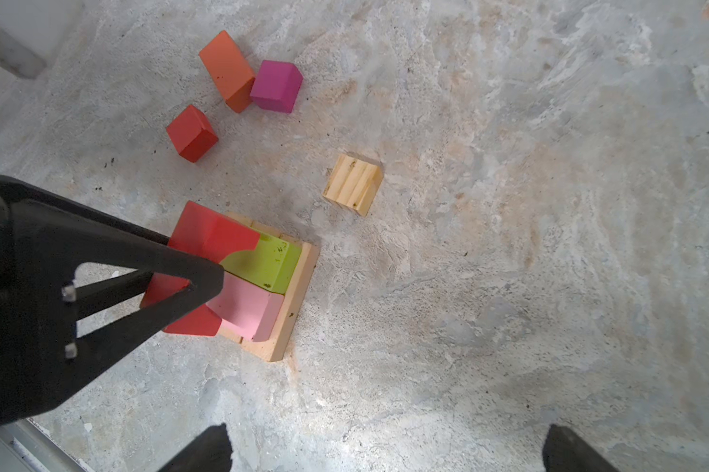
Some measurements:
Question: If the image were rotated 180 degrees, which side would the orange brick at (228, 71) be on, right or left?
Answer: Right

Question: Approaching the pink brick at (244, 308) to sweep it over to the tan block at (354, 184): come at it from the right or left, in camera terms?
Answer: Left

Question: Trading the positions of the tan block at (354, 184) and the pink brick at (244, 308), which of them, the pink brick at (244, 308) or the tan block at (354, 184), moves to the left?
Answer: The tan block

